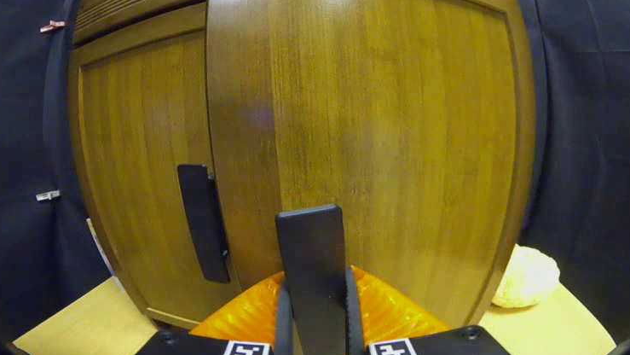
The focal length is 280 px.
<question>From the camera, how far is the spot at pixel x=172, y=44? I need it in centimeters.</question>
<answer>I'd estimate 21.8 cm.</answer>
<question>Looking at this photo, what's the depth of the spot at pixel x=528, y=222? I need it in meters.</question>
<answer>The depth is 0.893 m.</answer>
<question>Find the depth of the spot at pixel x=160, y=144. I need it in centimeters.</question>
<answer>Around 25.4 cm.</answer>
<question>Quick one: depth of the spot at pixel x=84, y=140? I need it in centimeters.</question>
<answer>Depth: 26.2 cm.</answer>
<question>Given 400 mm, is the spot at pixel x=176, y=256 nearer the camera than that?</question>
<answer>Yes.</answer>
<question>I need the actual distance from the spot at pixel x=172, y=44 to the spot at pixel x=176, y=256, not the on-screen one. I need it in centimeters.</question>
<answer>I'd say 28.2 cm.</answer>
